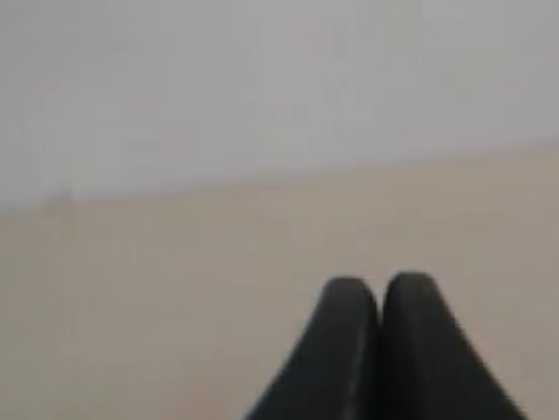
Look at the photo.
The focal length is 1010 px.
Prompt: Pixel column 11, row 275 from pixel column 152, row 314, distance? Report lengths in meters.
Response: 0.124 meters.

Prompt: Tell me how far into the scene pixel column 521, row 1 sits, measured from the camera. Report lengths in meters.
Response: 0.617 meters.

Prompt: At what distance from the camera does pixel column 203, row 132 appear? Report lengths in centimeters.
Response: 67.5 centimeters.

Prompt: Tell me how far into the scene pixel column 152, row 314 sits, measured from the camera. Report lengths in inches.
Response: 23.2 inches.

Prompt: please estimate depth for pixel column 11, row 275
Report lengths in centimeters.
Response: 66.7 centimeters.

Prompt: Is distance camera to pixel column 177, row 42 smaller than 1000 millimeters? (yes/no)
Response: Yes.

